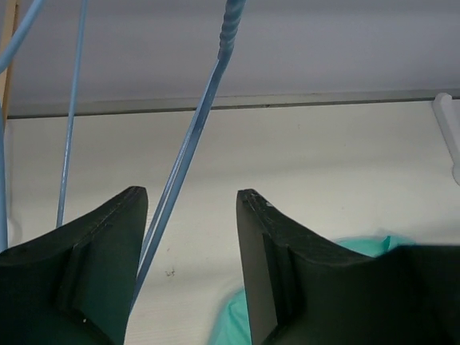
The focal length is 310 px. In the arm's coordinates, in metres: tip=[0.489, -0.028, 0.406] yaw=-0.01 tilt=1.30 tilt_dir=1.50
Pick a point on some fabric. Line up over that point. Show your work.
Fabric: pixel (231, 331)
Going straight down, the gripper lands at: (154, 263)
Error right in the image ≈ 0.121 m
Error up in the image ≈ -0.098 m
Image right, in the arm's axes = (cos(yaw), sin(yaw)) = (cos(-0.01), sin(-0.01)) = (1.000, -0.010)
Image up, in the arm's axes = (-sin(yaw), cos(yaw)) = (0.010, 1.000)
Move = error right * image right + error up * image up = 0.121 * (1.000, -0.010) + (-0.098) * (0.010, 1.000) = (0.120, -0.099) m
New position = tip + move = (0.489, -0.028) + (0.120, -0.099) = (0.609, -0.127) m
Distance to move = sqrt(0.120^2 + (-0.099)^2) = 0.156 m
Lined up to begin with (within 0.02 m)? 0.156 >= 0.02, so no
